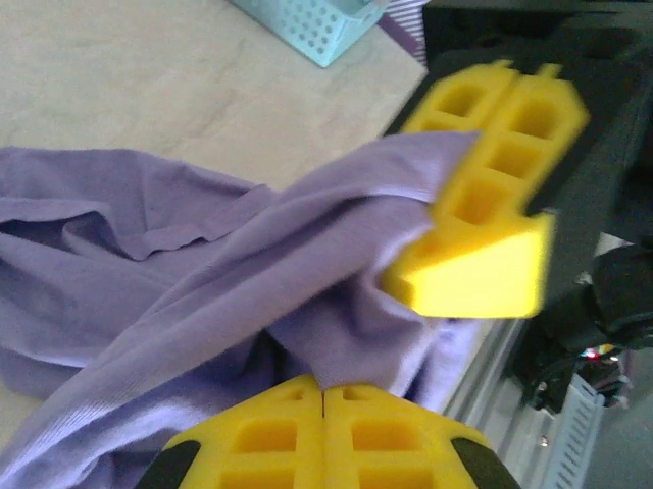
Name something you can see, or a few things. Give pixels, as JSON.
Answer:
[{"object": "t-shirt", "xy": [205, 265]}]

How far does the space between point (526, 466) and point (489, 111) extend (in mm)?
397

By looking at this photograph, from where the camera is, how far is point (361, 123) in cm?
51.4

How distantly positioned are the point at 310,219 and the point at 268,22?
1.712 ft

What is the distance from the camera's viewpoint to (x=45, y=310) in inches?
10.23

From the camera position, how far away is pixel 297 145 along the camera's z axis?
18.00 inches

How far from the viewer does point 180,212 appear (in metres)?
0.36

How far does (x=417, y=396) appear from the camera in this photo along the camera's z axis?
0.13m

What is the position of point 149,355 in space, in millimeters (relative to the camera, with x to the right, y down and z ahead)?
(-35, 23, 83)

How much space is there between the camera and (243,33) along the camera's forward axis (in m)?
0.51

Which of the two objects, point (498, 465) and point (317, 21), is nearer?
point (498, 465)

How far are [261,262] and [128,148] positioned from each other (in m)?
0.35

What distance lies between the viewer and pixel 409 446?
0.07 m

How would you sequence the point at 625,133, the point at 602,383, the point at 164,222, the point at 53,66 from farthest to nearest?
the point at 602,383, the point at 53,66, the point at 164,222, the point at 625,133

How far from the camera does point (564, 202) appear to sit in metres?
0.08

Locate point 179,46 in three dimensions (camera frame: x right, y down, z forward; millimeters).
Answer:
(-164, -232, 462)

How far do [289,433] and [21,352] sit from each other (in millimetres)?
256

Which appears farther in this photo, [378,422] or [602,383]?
[602,383]
